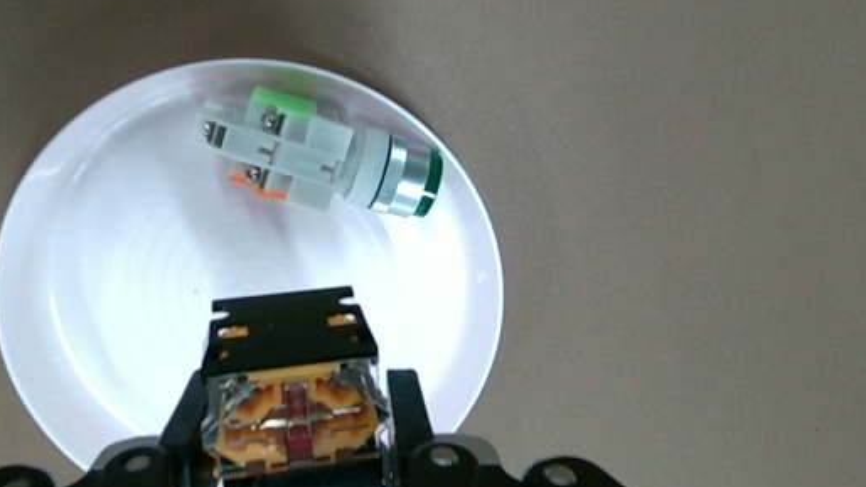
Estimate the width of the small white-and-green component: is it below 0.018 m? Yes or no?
no
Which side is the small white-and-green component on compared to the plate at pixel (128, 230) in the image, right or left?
right
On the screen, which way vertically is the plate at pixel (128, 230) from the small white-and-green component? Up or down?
down
